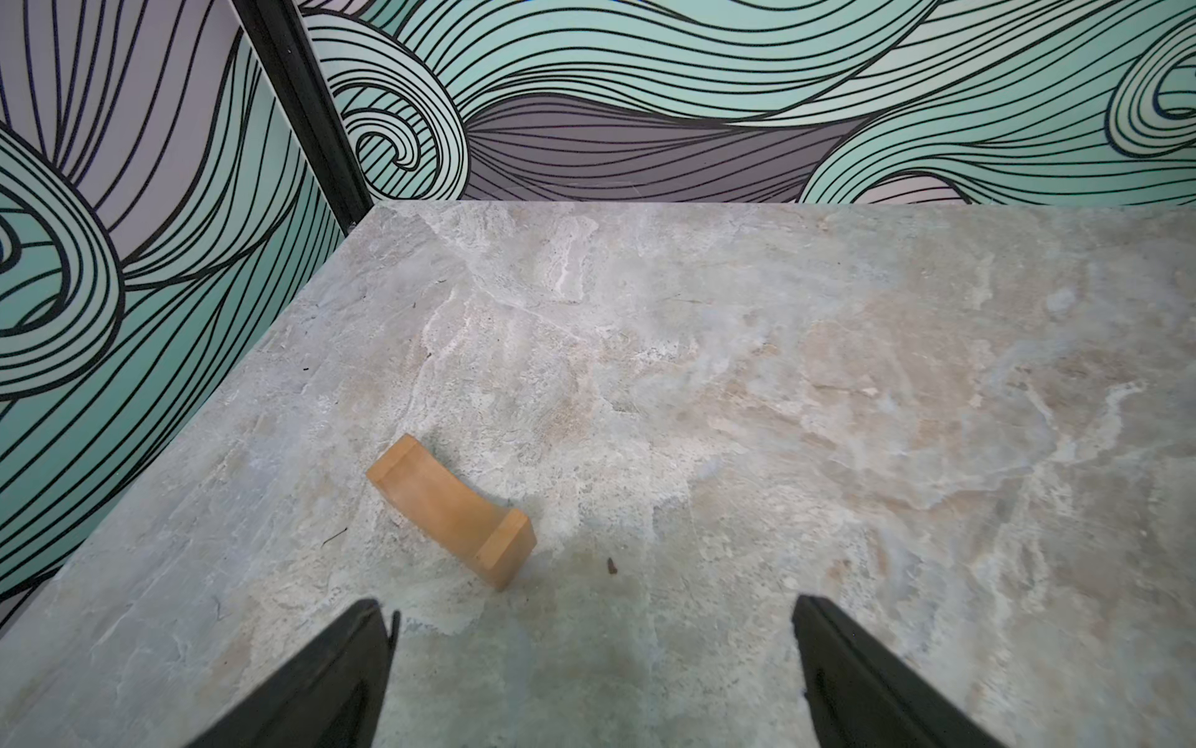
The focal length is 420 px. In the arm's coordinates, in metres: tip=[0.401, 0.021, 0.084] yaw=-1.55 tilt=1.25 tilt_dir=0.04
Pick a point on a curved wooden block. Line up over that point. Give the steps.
Curved wooden block: at (449, 518)
Spot straight below the gripper: (601, 694)
Gap right in the picture ≈ -0.065 m
Gap up in the picture ≈ 0.058 m
Picture right, in the arm's axes = (cos(yaw), sin(yaw)) = (cos(-1.55), sin(-1.55)) = (0.021, -1.000)
Picture up, in the arm's axes = (-sin(yaw), cos(yaw)) = (1.000, 0.021)
Move = gap right × picture right + gap up × picture up = -0.065 × (0.021, -1.000) + 0.058 × (1.000, 0.021) = (0.057, 0.066) m
New position = tip + move = (0.401, 0.021) + (0.057, 0.066) = (0.458, 0.087) m
Distance to move = √(0.057² + 0.066²) = 0.087 m
Lined up already (within 0.02 m)? 0.087 ≥ 0.02, so no
